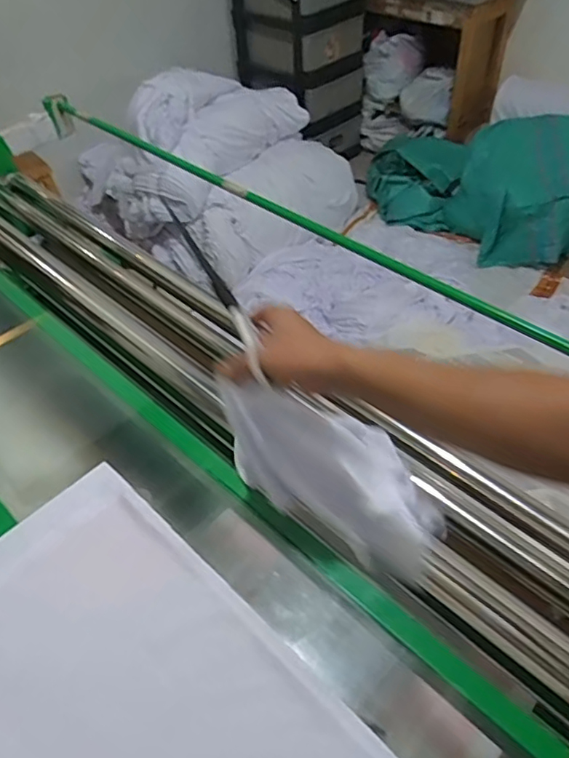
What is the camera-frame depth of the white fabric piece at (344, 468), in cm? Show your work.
Edge pixels: (217, 380), (443, 530)
Physical size across the line of sight ≈ 33.2 cm
Size in the image = √((443 - 217)² + (530 - 380)²) = 271 px
Focal length ≈ 580 px
Depth = focal length × physical size / size in the image = 580 × 33.2 / 271 = 71.1 cm
